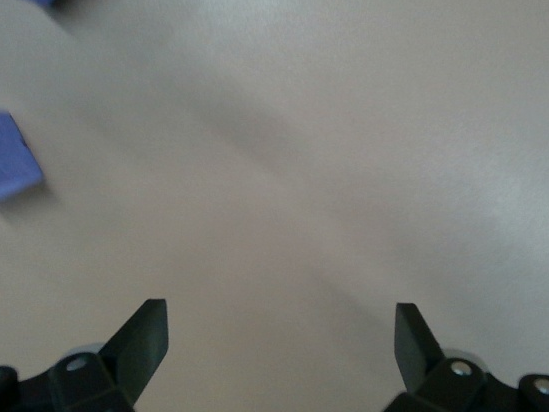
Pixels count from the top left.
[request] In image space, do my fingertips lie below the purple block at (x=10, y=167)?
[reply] yes
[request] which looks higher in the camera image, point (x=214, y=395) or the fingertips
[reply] the fingertips
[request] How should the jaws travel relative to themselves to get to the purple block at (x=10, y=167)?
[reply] left by 22.2 cm; up by 5.7 cm; forward by 14.2 cm
